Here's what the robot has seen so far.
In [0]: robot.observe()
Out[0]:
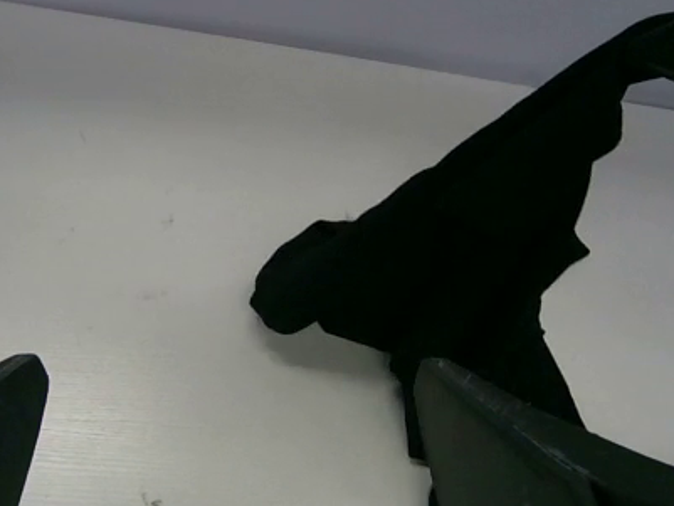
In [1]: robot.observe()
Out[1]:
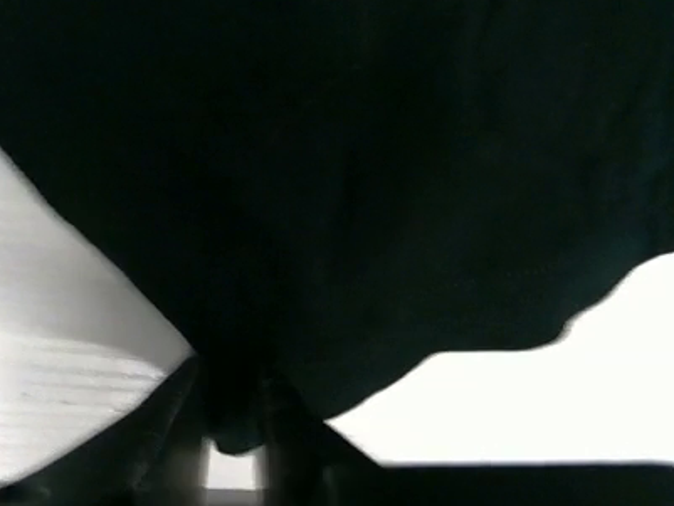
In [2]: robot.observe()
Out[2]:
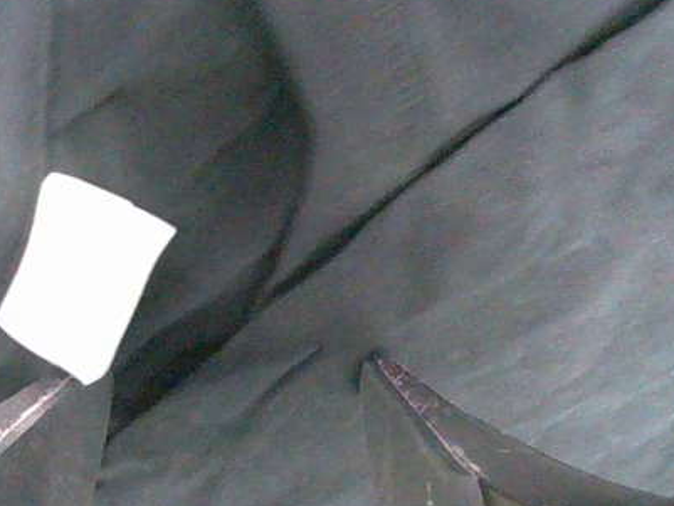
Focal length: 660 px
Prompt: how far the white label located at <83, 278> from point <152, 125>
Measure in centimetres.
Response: Around 3.4 centimetres.

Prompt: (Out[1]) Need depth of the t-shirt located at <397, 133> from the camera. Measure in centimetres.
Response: Around 13.2 centimetres.

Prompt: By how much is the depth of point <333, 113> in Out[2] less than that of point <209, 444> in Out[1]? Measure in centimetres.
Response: 3.7 centimetres.

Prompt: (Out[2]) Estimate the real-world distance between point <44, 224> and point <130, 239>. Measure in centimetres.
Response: Around 1.6 centimetres.

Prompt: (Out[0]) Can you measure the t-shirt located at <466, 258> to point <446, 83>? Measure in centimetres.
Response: Around 47.6 centimetres.

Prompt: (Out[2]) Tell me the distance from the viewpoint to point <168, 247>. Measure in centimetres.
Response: Around 12.6 centimetres.

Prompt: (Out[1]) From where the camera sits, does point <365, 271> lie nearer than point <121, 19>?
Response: No.

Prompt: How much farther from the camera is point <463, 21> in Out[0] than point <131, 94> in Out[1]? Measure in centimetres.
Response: 75.8 centimetres.

